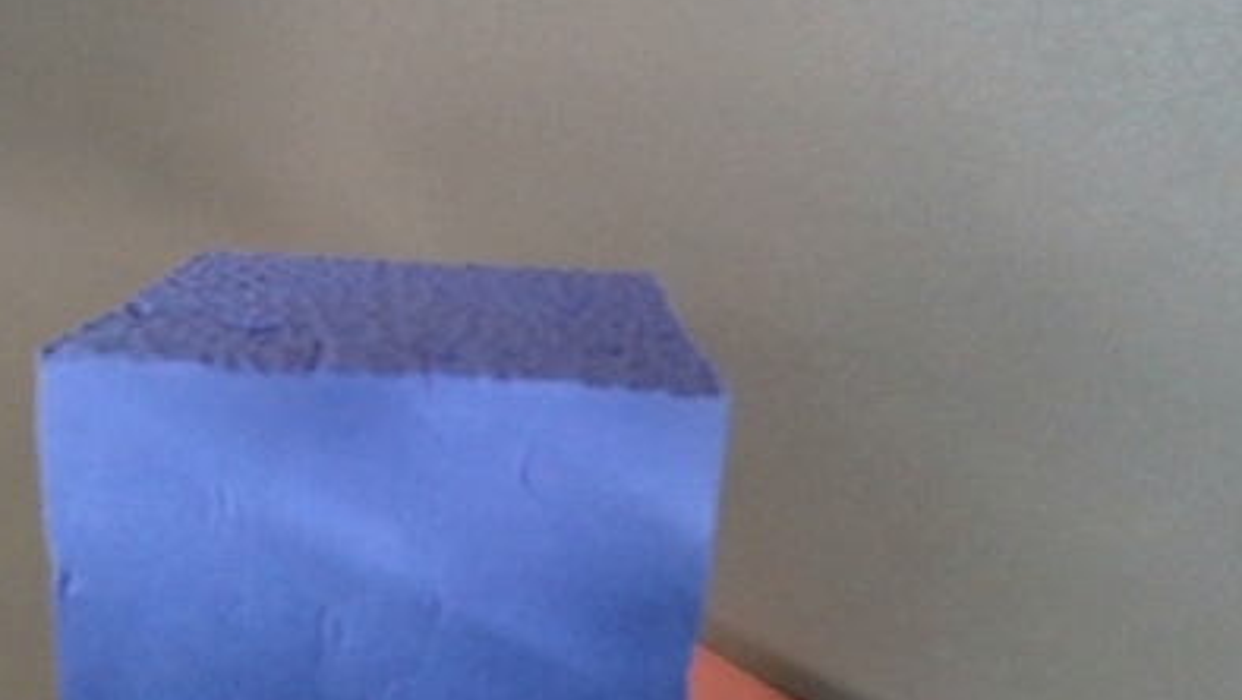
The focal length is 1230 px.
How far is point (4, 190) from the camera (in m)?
0.321
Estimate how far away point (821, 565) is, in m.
0.362
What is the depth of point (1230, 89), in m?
0.302
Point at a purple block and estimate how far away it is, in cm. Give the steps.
Pixel: (386, 512)
Edge pixels: (59, 612), (692, 636)
Size in pixels = √((692 - 59)² + (636 - 612)²) = 633 px
Actual size ≈ 5.6 cm
Distance = focal length · actual size / size in pixels = 1230 · 5.6 / 633 = 10.9 cm
